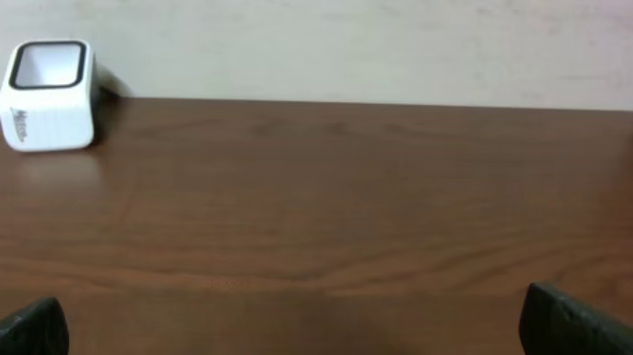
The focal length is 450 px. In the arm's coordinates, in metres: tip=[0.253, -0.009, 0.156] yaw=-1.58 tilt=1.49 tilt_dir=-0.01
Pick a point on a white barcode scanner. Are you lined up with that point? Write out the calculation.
White barcode scanner: at (49, 91)
Where the gripper would land, going straight down: below the picture
Gap right in the picture ~ -0.241 m
Gap up in the picture ~ 0.364 m
Picture right, in the arm's axes = (cos(yaw), sin(yaw)) = (cos(-1.58), sin(-1.58)) = (-0.009, -1.000)
Picture up, in the arm's axes = (-sin(yaw), cos(yaw)) = (1.000, -0.009)
Move = gap right * picture right + gap up * picture up = -0.241 * (-0.009, -1.000) + 0.364 * (1.000, -0.009) = (0.366, 0.238) m
New position = tip + move = (0.253, -0.009) + (0.366, 0.238) = (0.619, 0.229) m
Length of the move = sqrt(0.366**2 + 0.238**2) = 0.437 m
Lined up (within 0.02 m)? 0.437 >= 0.02, so no
